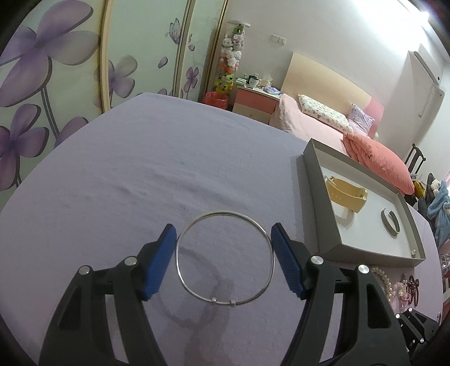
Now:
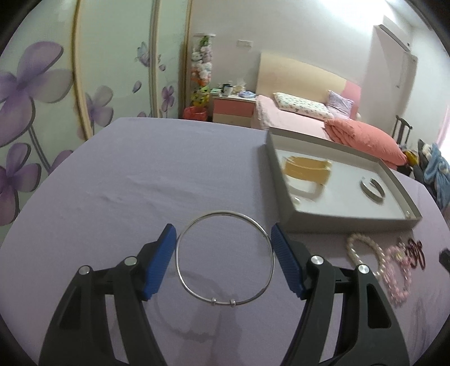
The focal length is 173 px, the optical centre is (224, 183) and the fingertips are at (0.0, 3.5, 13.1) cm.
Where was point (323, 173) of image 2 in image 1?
[359, 202]
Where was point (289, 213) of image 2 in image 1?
[333, 244]
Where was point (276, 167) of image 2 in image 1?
[319, 187]
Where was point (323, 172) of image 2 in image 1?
[359, 201]
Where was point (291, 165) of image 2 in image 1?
[331, 187]
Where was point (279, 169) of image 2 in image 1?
[326, 192]
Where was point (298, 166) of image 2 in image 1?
[338, 190]
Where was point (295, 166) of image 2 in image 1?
[335, 189]
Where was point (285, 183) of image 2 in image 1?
[332, 211]
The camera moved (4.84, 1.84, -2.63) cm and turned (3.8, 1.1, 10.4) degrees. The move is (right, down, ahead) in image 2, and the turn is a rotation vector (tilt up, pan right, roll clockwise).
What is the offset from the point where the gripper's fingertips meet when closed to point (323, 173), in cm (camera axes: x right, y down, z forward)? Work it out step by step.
In image 1: (359, 202)
Lens distortion: too large to triangulate
Estimated depth: about 21.5 cm
Right of the camera: about 14.0 cm
Down from the camera: about -1.5 cm
From the fingertips = (right, down, depth) - fingertips = (14.0, -1.5, 21.5) - (0.0, 3.5, 13.1) = (14.0, -5.0, 8.4) cm
Between the fingers? no
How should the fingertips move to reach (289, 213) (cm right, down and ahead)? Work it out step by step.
In image 1: (333, 244)
Lens distortion: too large to triangulate
Estimated depth: about 16.3 cm
Right of the camera: about 6.5 cm
Down from the camera: about 2.9 cm
From the fingertips = (right, down, depth) - fingertips = (6.5, 2.9, 16.3) - (0.0, 3.5, 13.1) = (6.5, -0.6, 3.2) cm
Between the fingers? no
